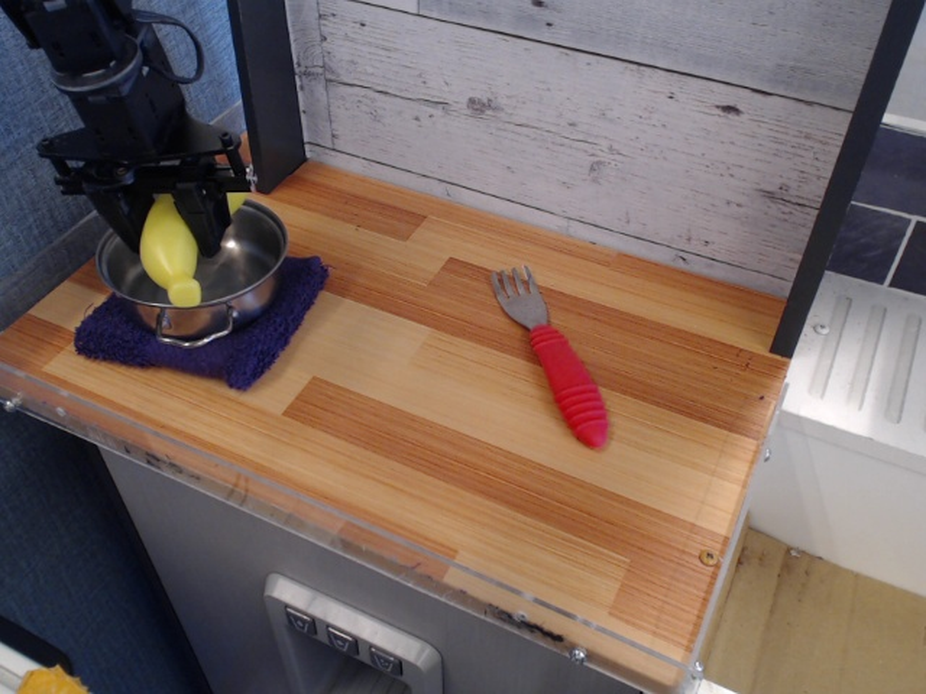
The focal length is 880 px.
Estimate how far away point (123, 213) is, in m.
0.440
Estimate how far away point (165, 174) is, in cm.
43.1
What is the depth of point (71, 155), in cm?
41.9
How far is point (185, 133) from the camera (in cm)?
41.9
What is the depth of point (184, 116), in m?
0.428
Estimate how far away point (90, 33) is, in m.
0.365
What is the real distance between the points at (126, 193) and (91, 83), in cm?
7.6
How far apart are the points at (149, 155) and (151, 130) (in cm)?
1.1
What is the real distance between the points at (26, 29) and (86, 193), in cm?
8.6
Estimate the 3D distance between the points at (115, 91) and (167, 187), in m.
0.060
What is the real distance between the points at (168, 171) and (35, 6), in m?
0.098
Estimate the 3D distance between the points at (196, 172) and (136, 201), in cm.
5.2
